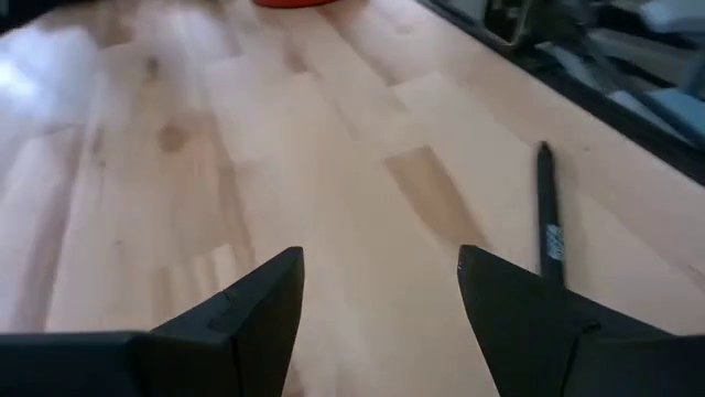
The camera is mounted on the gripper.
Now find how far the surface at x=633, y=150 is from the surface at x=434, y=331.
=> about 6.2 inches
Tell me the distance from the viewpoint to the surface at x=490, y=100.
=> about 9.5 inches
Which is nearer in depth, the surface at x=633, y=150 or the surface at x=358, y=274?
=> the surface at x=358, y=274
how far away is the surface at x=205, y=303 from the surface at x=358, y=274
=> about 4.0 inches
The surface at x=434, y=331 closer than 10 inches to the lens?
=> yes
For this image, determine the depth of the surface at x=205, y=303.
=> about 2.7 inches
